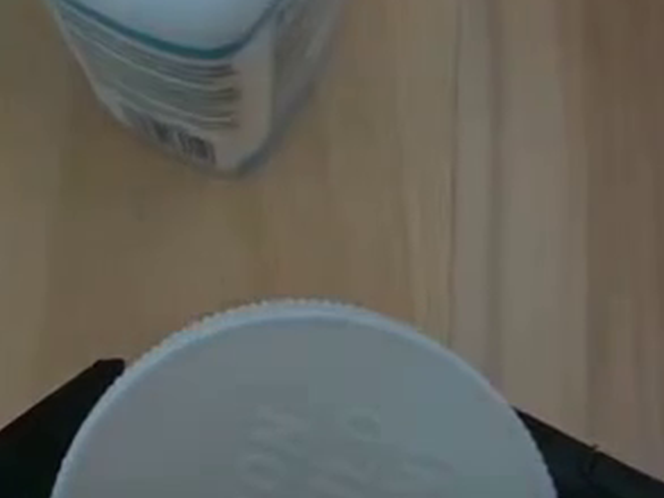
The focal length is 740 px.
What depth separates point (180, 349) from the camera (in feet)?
0.201

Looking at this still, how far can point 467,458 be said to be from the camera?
6.5 cm

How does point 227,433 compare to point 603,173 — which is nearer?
point 227,433

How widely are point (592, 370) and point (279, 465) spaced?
144 mm

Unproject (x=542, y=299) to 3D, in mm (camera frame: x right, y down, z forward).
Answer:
(51, 13, 193)

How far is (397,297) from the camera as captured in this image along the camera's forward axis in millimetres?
146

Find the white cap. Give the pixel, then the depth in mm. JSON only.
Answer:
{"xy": [152, 404], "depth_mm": 61}

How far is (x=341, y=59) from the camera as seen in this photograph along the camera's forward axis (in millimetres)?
155

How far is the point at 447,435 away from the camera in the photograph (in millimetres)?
65

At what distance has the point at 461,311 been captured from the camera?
0.190 m

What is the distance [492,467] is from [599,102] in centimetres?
16.0

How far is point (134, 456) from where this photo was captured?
0.060m

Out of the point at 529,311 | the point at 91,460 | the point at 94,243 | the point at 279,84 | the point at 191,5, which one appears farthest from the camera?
the point at 529,311

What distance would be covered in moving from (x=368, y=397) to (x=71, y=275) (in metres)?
0.095

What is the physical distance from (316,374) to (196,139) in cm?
7.8

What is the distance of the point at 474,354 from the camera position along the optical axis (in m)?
0.188

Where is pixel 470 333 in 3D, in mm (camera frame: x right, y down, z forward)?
(33, 21, 189)

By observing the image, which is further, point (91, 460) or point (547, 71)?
point (547, 71)
